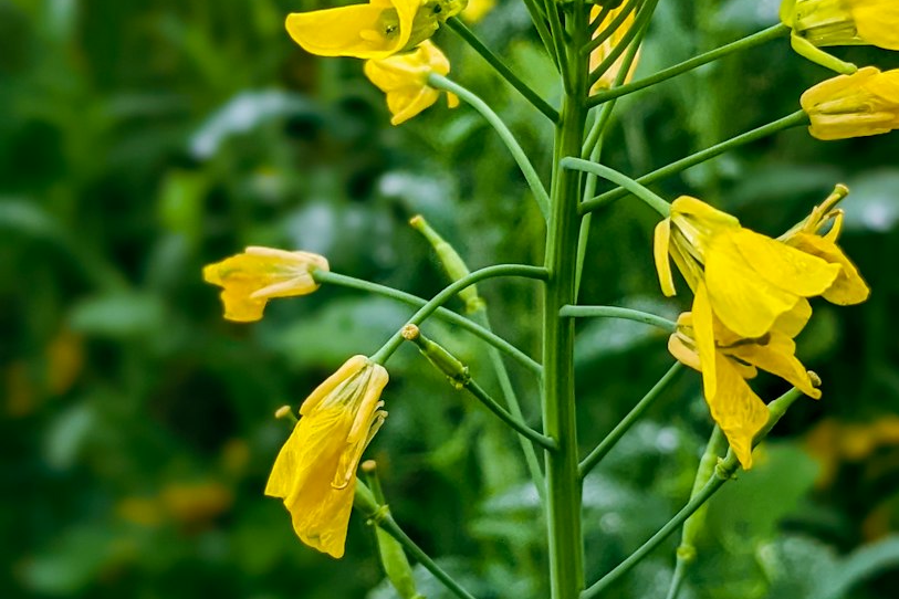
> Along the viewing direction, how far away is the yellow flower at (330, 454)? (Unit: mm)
168 mm
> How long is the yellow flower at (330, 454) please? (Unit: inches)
0.5 in
